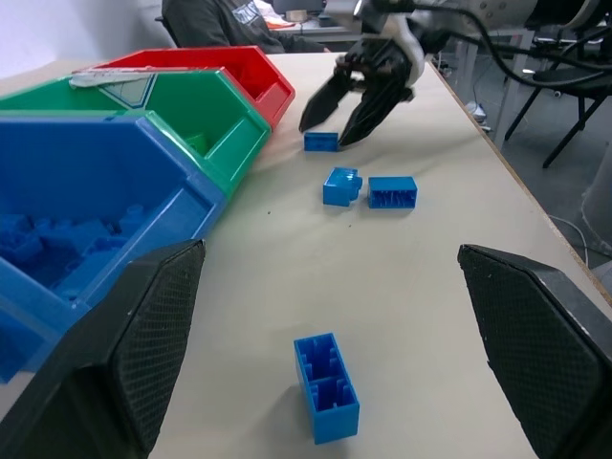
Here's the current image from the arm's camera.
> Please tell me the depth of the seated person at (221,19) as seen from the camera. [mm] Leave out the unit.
1004
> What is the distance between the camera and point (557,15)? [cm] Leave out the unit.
31.6
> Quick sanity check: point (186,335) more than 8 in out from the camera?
No.
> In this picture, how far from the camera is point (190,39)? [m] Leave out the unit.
0.990
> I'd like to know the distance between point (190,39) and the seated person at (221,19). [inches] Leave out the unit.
3.9
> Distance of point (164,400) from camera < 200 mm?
Yes.
